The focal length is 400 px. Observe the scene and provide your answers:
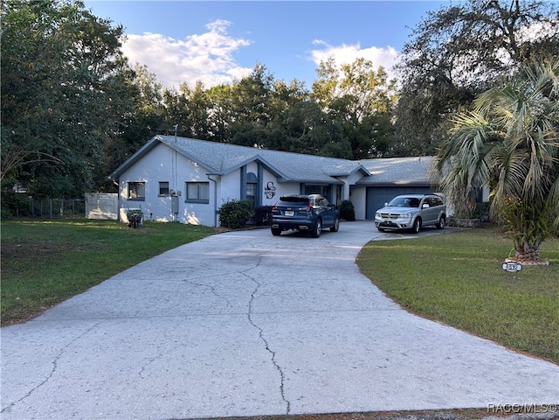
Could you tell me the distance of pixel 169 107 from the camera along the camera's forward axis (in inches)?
1732

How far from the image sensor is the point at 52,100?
908 centimetres

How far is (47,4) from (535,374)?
12203 mm

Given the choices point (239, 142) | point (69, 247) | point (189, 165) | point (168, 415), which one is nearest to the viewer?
point (168, 415)

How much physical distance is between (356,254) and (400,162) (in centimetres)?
1983

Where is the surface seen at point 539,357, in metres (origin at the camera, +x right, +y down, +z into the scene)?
(3.04, 1.72, 4.66)

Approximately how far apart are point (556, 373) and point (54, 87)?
10.5m

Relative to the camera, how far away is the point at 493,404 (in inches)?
143

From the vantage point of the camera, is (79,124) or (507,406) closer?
(507,406)

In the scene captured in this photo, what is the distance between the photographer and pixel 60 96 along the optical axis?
952 cm

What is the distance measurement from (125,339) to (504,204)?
9.87m

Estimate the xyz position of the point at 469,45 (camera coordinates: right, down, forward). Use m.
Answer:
(9.28, -8.04, 19.45)

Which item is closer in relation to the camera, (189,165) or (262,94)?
(189,165)

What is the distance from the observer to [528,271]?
962 cm

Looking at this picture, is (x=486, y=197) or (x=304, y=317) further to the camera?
(x=486, y=197)

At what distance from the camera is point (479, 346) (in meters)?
4.98

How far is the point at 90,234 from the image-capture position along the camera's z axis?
53.4 feet

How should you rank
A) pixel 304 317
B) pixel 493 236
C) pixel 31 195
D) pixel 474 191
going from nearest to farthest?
pixel 304 317, pixel 474 191, pixel 493 236, pixel 31 195

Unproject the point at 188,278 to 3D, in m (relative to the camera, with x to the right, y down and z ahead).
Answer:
(-2.03, 1.52, 8.84)

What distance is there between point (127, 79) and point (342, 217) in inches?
823

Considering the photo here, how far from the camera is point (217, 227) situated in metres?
20.0

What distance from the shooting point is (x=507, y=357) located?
15.3ft

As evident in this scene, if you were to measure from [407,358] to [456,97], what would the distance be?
19.4 meters
